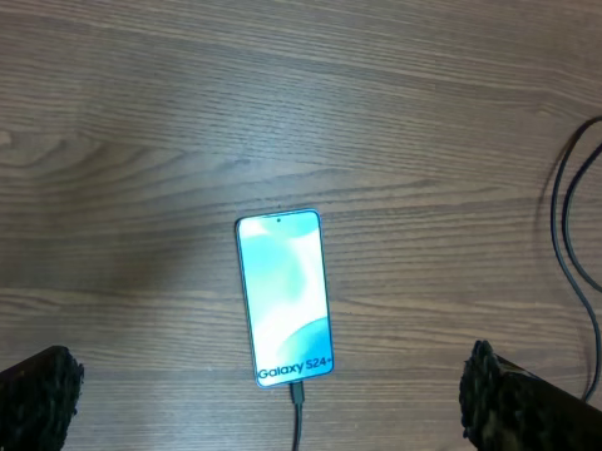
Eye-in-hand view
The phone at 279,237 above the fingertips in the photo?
Yes.
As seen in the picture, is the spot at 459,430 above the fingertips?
No.
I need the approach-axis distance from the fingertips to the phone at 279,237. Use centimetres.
24.9 centimetres ahead.
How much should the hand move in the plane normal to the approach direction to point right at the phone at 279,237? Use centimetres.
You'd move 0.4 centimetres right and 9.5 centimetres down.
